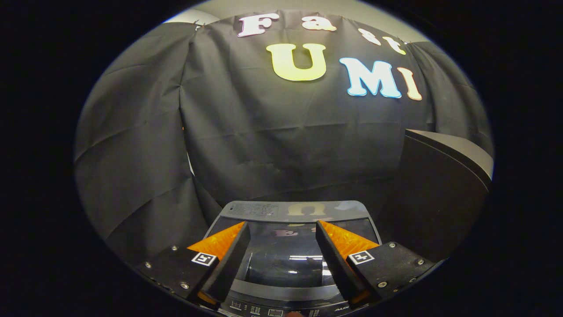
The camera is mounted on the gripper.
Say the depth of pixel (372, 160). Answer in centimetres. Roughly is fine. 72 centimetres
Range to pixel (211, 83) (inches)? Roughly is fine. 21 inches
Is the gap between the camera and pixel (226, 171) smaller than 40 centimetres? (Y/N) N
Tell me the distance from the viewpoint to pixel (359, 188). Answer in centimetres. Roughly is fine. 78 centimetres
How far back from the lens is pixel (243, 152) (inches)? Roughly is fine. 27 inches
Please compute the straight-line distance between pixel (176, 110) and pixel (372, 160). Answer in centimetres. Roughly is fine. 107 centimetres
